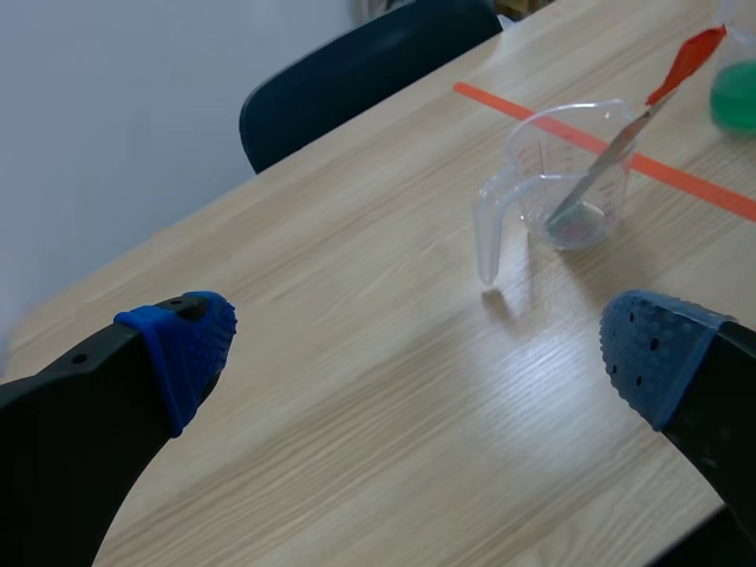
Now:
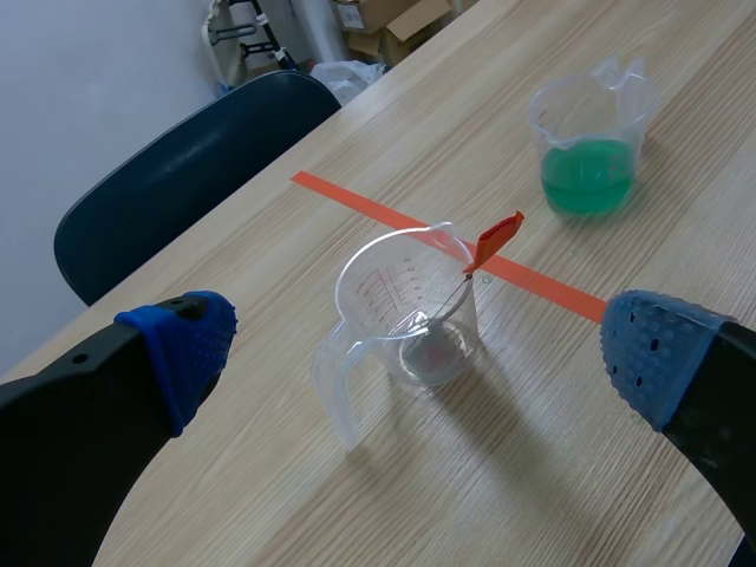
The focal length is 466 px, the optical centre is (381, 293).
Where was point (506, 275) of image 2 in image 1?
[655, 175]
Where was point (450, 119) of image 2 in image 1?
[617, 44]
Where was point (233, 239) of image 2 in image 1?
[390, 130]
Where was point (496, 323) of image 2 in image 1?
[638, 211]
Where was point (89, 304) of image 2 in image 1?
[257, 171]
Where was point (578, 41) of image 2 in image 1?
out of view
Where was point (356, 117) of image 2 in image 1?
[518, 39]
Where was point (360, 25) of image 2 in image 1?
out of view
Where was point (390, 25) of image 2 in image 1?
out of view
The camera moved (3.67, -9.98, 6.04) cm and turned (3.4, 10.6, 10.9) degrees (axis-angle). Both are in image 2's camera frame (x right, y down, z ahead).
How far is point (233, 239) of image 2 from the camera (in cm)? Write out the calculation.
In image 1: (390, 130)
Lens distortion: small
Corrected for the turn = (390, 130) rotated by (-3.4, -10.6, -10.9) degrees = (276, 167)
Shift in y = 167 - 239 = -72 px
Pixels from centre = 167 - 293 = -126 px
Depth = (focal length · move down - pixels from centre · move ahead) / shift = (466 · (-9.98) - (-126) · 6.04) / (-72) = (-4650.68 - (-761.04)) / (-72) = -3889.64 / (-72) = 54.0 cm
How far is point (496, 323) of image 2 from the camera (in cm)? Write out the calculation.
In image 1: (638, 211)
Lens distortion: small
Corrected for the turn = (638, 211) rotated by (-3.4, -10.6, -10.9) degrees = (518, 209)
Shift in y = 209 - 323 = -114 px
Pixels from centre = 209 - 293 = -84 px
Depth = (focal length · move down - pixels from centre · move ahead) / shift = (466 · (-9.98) - (-84) · 6.04) / (-114) = (-4650.68 - (-507.36)) / (-114) = -4143.32 / (-114) = 36.3 cm
